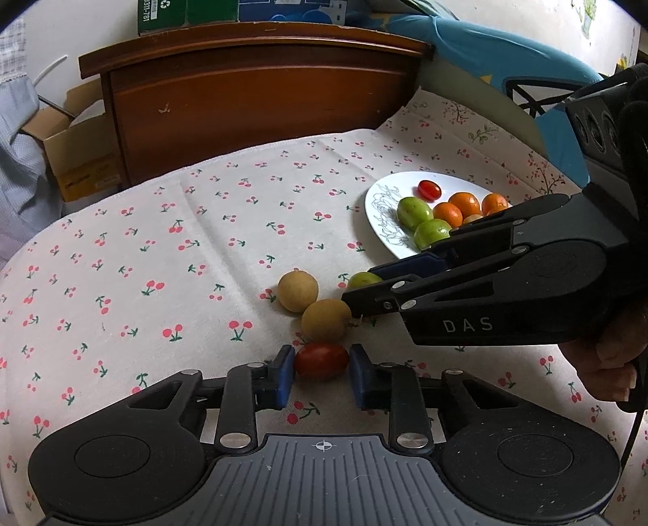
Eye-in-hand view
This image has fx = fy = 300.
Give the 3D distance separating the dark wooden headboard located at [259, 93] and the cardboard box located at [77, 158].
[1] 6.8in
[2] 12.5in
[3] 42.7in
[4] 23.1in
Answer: [2]
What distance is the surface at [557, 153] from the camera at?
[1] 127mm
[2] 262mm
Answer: [2]
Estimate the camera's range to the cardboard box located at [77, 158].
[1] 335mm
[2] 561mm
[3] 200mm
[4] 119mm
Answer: [1]
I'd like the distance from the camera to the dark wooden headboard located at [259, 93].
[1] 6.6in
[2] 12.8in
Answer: [2]
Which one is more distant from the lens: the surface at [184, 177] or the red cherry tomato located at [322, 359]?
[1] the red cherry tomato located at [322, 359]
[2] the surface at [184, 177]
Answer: [2]
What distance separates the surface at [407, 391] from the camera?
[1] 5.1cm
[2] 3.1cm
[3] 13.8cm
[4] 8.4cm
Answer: [4]
